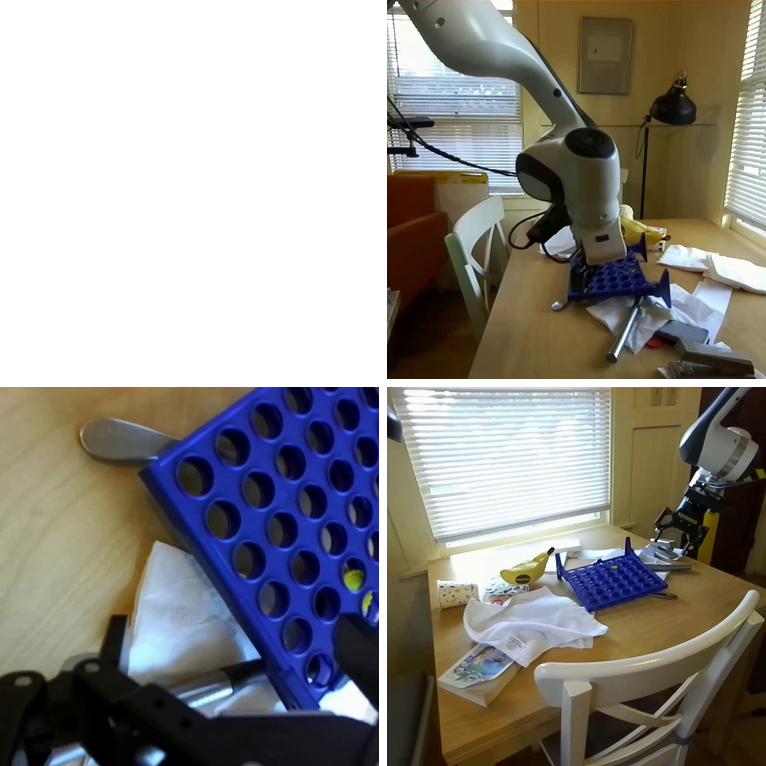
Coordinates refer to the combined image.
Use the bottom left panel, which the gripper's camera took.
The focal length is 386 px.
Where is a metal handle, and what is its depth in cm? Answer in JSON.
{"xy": [123, 439], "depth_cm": 24.2}
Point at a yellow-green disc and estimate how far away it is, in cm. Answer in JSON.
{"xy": [354, 580], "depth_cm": 28.7}
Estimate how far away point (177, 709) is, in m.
0.09
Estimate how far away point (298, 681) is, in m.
0.25
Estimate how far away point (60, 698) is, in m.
0.11
